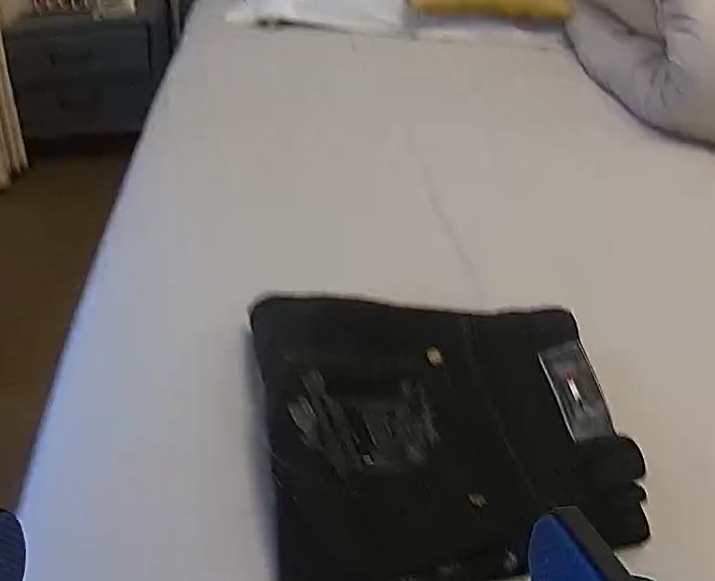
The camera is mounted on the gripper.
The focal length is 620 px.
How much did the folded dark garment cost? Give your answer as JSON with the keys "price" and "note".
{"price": null, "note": "I can't tell the price from what I see."}
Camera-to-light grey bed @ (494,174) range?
About 74.7 centimetres.
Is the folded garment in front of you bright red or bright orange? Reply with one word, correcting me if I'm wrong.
Black
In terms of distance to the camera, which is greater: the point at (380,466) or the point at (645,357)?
The point at (645,357).
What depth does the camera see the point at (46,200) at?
About 155.9 centimetres.
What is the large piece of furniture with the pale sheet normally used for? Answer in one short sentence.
It is normally used for sleeping or resting on.
